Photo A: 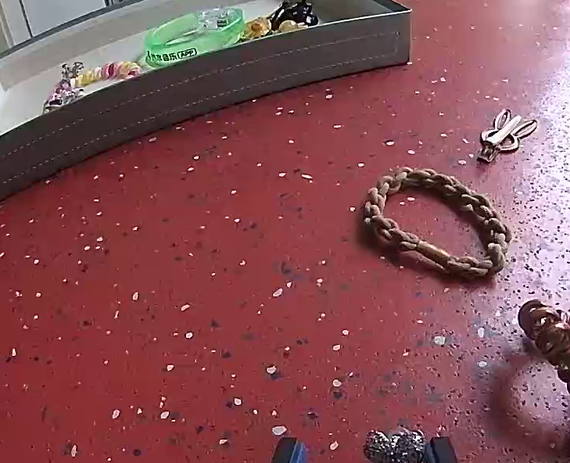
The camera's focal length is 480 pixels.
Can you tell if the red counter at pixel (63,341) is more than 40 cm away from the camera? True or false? False
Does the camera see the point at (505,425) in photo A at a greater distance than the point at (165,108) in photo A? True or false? False
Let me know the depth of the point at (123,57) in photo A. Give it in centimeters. 35.5
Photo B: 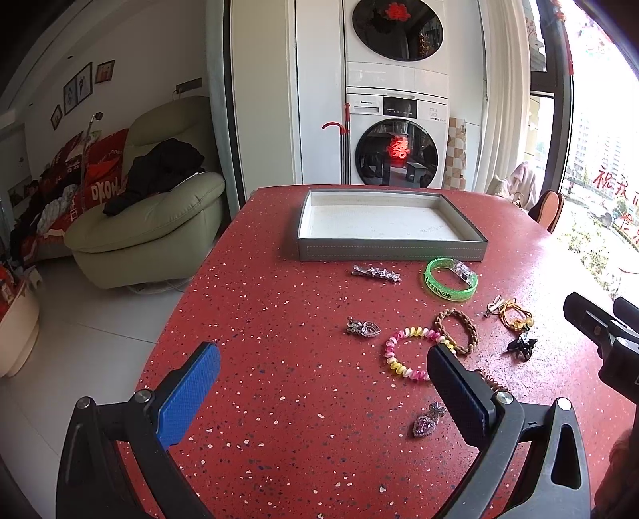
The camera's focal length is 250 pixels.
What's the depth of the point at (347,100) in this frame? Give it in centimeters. 106.5
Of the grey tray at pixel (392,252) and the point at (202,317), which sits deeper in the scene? grey tray at pixel (392,252)
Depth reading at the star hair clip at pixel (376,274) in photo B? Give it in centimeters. 30.2
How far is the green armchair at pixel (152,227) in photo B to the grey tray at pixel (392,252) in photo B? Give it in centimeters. 96.9
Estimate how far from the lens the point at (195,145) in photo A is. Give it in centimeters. 24.0
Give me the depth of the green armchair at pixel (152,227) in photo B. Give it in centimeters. 84.1
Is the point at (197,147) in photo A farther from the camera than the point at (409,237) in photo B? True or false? False
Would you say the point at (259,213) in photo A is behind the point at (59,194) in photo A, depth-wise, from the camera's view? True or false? False
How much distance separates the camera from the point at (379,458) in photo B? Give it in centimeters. 14.0
